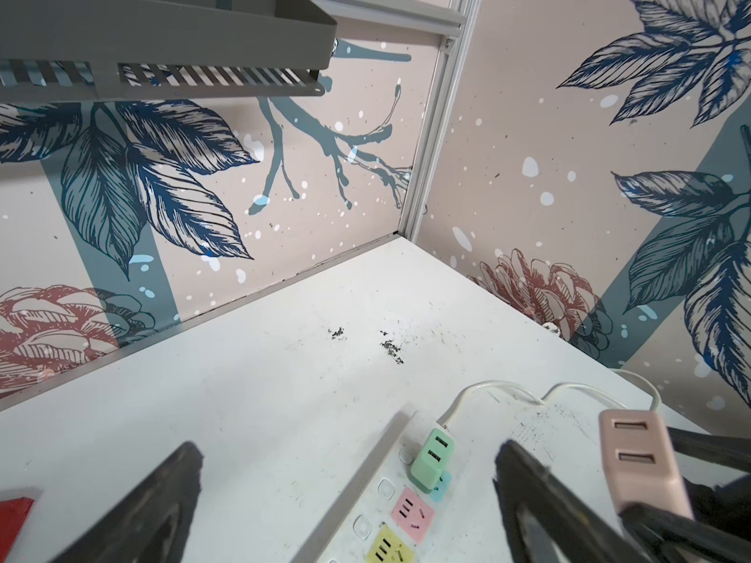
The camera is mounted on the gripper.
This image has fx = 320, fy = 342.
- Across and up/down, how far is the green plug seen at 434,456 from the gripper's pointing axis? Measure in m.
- right 0.090 m / down 0.205 m
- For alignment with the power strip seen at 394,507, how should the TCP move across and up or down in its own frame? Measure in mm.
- right 50 mm / down 249 mm
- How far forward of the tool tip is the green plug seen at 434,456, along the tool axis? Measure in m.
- 0.143 m
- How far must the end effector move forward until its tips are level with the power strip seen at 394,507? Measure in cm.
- 12.3 cm
